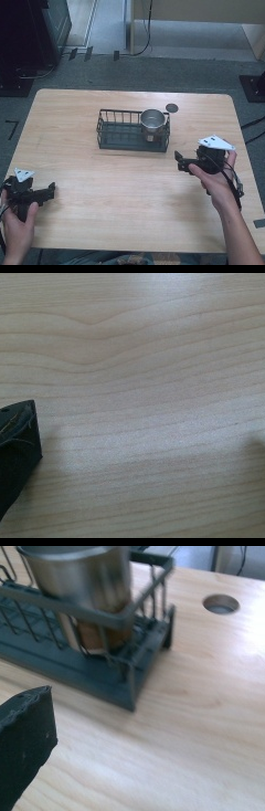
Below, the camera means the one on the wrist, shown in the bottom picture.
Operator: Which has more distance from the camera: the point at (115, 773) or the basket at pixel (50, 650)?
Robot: the basket at pixel (50, 650)
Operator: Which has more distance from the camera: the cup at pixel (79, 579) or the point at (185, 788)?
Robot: the point at (185, 788)
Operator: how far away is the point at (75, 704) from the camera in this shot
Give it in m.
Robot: roughly 0.237 m
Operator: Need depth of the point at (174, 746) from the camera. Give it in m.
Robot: roughly 0.199 m
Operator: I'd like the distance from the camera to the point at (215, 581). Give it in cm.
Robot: roughly 36.2 cm
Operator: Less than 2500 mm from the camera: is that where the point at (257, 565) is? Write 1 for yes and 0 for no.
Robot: 1
